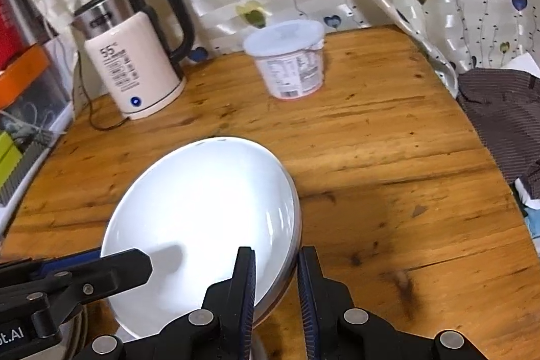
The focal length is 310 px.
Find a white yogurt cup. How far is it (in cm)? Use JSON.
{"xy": [287, 50], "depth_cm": 37.5}
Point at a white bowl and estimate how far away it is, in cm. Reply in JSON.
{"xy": [219, 195], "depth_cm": 17.7}
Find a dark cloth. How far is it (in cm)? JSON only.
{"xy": [534, 140], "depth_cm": 45.8}
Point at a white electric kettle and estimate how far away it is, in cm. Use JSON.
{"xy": [125, 43], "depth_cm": 44.8}
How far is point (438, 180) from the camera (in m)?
0.287
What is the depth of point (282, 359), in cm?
21.5
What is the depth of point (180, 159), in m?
0.176
